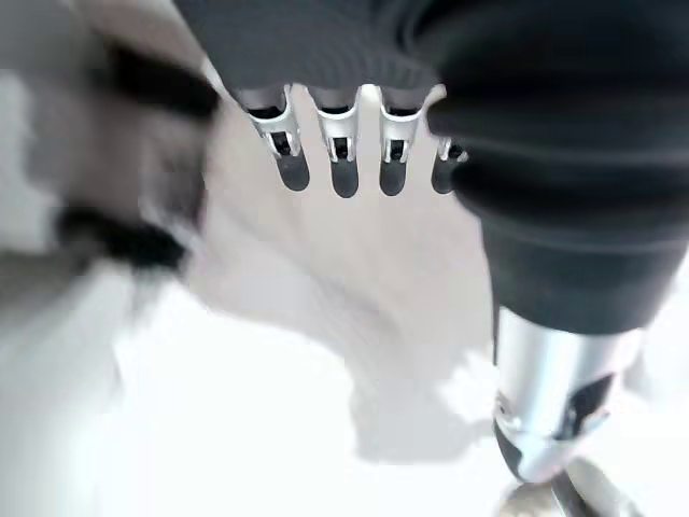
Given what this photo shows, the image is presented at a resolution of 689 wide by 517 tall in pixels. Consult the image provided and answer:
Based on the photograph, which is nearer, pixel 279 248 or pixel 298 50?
pixel 298 50

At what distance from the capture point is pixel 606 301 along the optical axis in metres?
0.066

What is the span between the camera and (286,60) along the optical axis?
0.078 metres

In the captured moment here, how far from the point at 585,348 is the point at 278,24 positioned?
94 mm

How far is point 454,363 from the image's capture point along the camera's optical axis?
36.5cm

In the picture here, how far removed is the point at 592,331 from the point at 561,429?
0.041m

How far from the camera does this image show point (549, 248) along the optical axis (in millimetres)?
64

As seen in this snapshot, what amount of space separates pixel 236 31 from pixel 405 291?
0.995 ft

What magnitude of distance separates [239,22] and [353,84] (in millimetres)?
26

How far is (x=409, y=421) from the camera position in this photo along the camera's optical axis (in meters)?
0.385

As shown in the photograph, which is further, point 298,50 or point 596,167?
point 298,50

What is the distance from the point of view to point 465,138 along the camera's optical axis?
6.2 centimetres

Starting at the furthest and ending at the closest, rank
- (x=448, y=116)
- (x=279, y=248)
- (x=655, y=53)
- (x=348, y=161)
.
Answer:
(x=279, y=248) → (x=348, y=161) → (x=448, y=116) → (x=655, y=53)

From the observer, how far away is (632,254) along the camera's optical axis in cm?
5.8

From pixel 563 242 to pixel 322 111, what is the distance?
0.404 feet

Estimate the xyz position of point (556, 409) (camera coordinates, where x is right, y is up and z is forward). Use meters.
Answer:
(0.056, -0.036, 0.093)

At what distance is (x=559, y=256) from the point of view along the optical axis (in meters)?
0.064

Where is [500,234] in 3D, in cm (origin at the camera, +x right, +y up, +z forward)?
(3.1, 0.9, 7.0)

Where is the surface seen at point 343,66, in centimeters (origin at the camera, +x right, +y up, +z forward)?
(-0.2, 4.5, 7.2)

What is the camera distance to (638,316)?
0.225ft

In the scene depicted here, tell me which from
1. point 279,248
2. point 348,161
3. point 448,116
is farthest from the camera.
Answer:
point 279,248

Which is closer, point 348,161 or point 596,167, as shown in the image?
point 596,167
